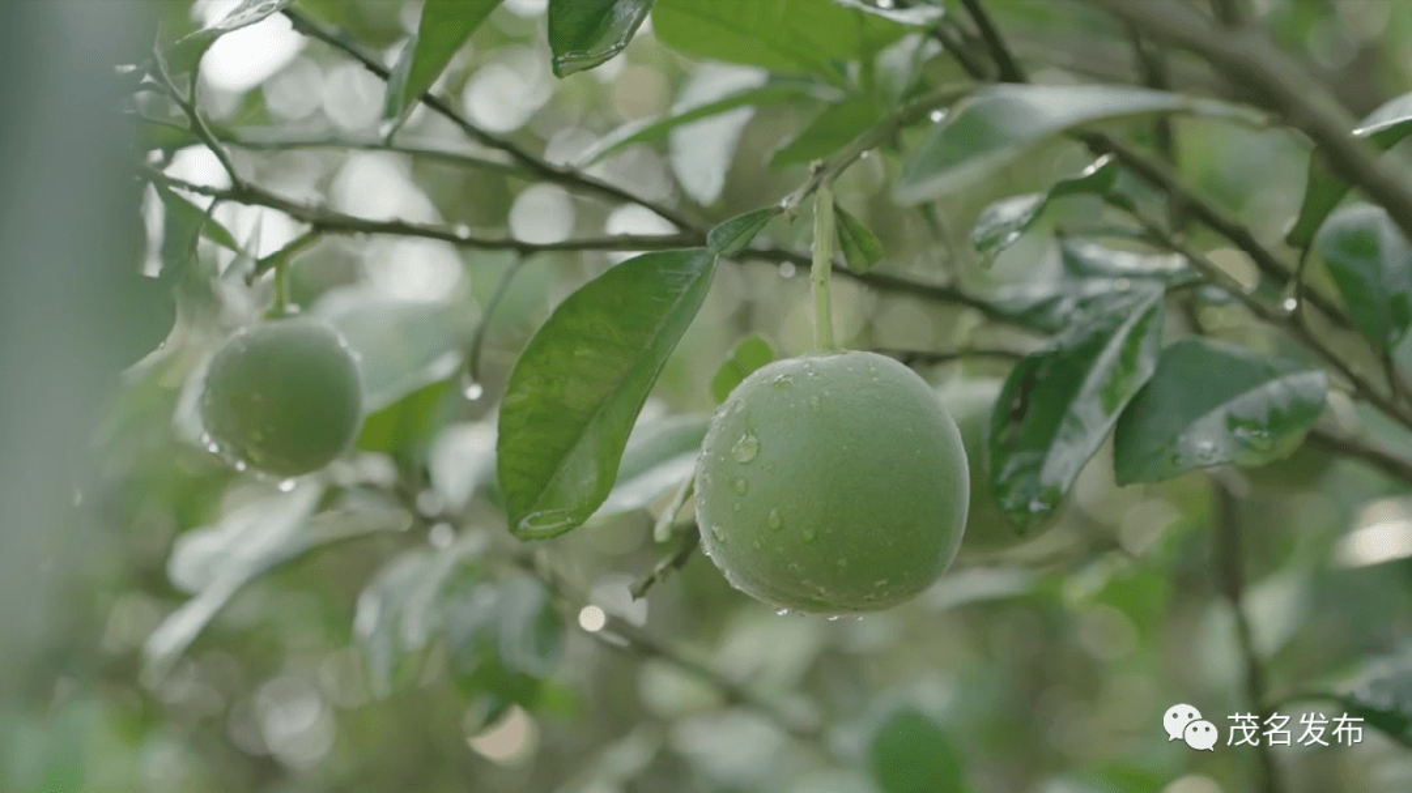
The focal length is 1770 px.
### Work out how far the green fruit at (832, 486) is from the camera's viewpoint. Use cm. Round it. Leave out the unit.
35

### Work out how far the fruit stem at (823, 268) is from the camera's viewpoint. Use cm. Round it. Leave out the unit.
38

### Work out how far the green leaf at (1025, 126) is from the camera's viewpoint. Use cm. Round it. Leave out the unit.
31

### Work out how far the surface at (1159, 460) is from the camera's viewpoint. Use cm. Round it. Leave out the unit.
42

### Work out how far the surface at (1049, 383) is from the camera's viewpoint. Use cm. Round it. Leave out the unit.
44

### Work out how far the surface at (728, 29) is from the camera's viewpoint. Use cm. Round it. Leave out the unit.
45

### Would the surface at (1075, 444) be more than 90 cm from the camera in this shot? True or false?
false

